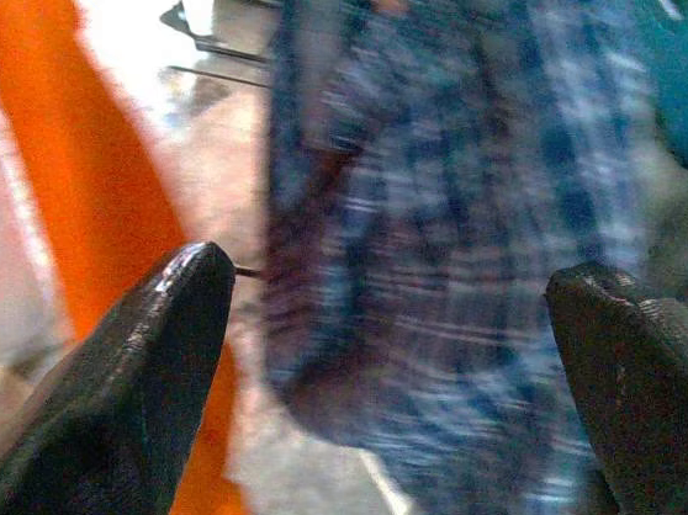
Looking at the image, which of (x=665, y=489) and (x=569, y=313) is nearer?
(x=665, y=489)

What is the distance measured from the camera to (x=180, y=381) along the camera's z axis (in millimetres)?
76

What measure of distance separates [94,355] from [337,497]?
0.725m

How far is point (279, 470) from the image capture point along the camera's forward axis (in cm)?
72.0

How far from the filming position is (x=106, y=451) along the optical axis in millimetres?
58

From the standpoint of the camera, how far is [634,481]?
0.075 metres

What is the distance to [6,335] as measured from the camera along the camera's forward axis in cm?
81.4

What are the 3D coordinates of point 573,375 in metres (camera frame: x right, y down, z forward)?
(0.043, 0.022, 0.093)

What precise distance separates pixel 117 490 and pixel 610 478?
76mm

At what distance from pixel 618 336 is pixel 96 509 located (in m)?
0.076

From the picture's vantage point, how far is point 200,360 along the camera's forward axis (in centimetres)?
8.7

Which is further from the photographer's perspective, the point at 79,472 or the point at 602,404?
the point at 602,404

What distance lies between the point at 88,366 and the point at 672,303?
0.083 metres

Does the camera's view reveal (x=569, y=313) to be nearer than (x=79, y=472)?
No

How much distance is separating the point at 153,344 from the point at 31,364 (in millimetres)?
903

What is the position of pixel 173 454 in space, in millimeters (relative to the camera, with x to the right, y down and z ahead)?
(-26, 29, 74)

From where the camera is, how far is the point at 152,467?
2.63 inches

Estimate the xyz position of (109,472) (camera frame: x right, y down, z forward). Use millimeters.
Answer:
(-28, 26, 59)

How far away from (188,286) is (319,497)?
2.331ft

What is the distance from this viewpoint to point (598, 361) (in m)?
0.083

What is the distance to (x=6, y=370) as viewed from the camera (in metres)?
0.798
